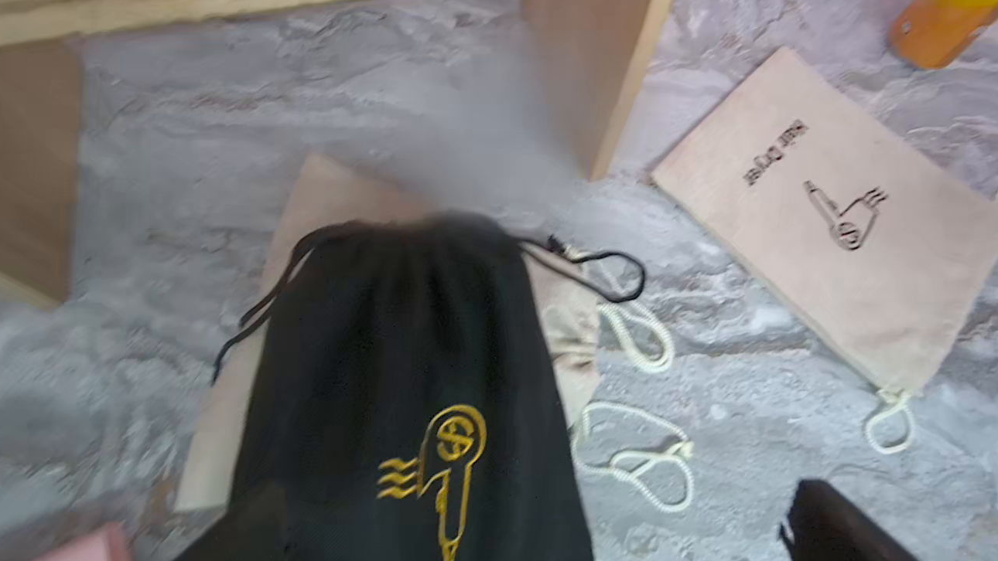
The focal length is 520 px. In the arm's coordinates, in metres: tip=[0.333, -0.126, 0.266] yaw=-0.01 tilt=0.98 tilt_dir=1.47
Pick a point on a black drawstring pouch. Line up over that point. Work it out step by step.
Black drawstring pouch: at (405, 432)
Where the gripper would land: (497, 514)
Error right in the picture ~ -0.040 m
Error up in the picture ~ 0.028 m
Picture right, in the arm's axes = (cos(yaw), sin(yaw)) = (cos(-0.01), sin(-0.01)) = (1.000, -0.010)
Picture up, in the arm's axes = (-sin(yaw), cos(yaw)) = (0.010, 1.000)
Move = error right * picture right + error up * picture up = -0.040 * (1.000, -0.010) + 0.028 * (0.010, 1.000) = (-0.040, 0.028) m
Target = tip + move = (0.333, -0.126) + (-0.040, 0.028) = (0.293, -0.098) m
Length of the move = sqrt((-0.040)**2 + 0.028**2) = 0.049 m
Lined up to begin with (within 0.02 m)? 0.049 >= 0.02, so no
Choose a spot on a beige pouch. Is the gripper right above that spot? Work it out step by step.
Beige pouch: at (874, 243)
Where the gripper would land: (497, 514)
Error right in the picture ~ 0.307 m
Error up in the picture ~ 0.183 m
Picture right, in the arm's axes = (cos(yaw), sin(yaw)) = (cos(-0.01), sin(-0.01)) = (1.000, -0.010)
Picture up, in the arm's axes = (-sin(yaw), cos(yaw)) = (0.010, 1.000)
Move = error right * picture right + error up * picture up = 0.307 * (1.000, -0.010) + 0.183 * (0.010, 1.000) = (0.309, 0.180) m
Target = tip + move = (0.333, -0.126) + (0.309, 0.180) = (0.642, 0.054) m
Length of the move = sqrt(0.309**2 + 0.180**2) = 0.358 m
Lined up (within 0.02 m)? 0.358 >= 0.02, so no
